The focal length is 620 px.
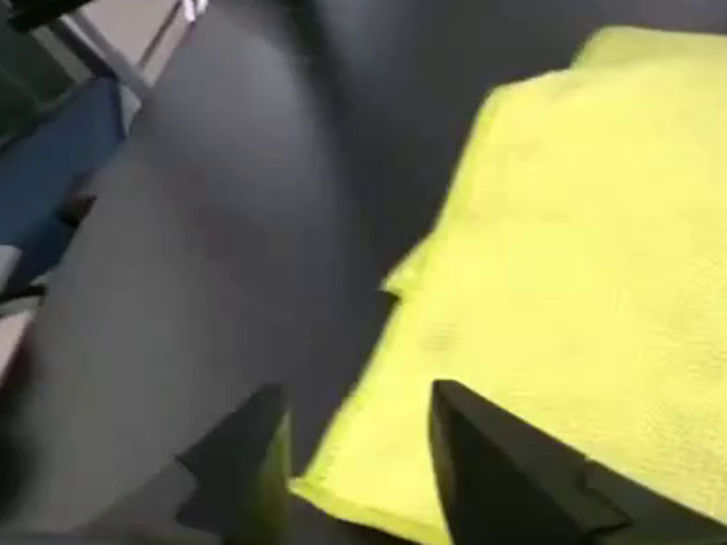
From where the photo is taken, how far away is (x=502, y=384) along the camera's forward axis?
151 millimetres

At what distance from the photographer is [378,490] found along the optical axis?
149 mm

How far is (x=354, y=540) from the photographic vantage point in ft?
0.48

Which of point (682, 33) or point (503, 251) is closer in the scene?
point (503, 251)

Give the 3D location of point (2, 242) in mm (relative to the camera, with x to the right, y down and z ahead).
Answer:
(-612, -53, 986)

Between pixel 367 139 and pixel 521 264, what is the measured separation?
0.10m

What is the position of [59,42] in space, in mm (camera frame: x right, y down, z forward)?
(-668, -505, 1307)

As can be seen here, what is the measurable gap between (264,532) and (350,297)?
125 millimetres

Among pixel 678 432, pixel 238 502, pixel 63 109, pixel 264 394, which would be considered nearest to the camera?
pixel 238 502

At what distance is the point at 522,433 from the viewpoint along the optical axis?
85mm

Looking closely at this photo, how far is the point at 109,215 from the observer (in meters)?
0.29

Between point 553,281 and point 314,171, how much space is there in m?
0.11

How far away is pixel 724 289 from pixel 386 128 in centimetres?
13.5

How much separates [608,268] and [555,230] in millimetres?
20

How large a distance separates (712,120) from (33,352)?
0.838ft

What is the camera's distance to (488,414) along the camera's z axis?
91mm

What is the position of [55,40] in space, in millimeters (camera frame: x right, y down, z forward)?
(-676, -510, 1308)

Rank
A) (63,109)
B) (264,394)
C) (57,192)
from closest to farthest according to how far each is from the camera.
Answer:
(264,394) < (57,192) < (63,109)

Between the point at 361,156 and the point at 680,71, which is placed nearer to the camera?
the point at 680,71

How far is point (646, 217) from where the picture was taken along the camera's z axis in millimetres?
161

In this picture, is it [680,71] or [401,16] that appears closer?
[680,71]

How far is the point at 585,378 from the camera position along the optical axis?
5.62 inches

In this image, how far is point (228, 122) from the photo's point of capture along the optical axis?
29.4 centimetres
